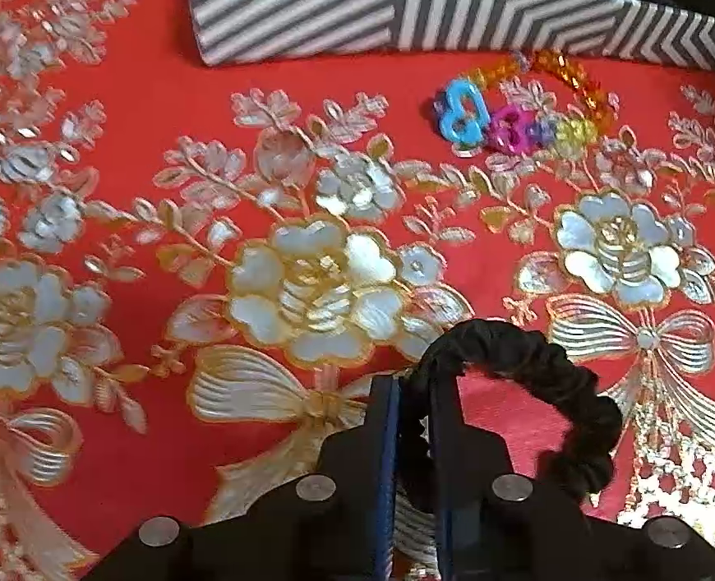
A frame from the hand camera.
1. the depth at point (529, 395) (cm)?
14.1
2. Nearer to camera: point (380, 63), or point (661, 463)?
point (661, 463)
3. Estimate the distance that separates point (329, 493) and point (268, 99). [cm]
15.3
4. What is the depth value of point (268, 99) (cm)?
18.5
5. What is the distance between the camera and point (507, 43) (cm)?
19.6
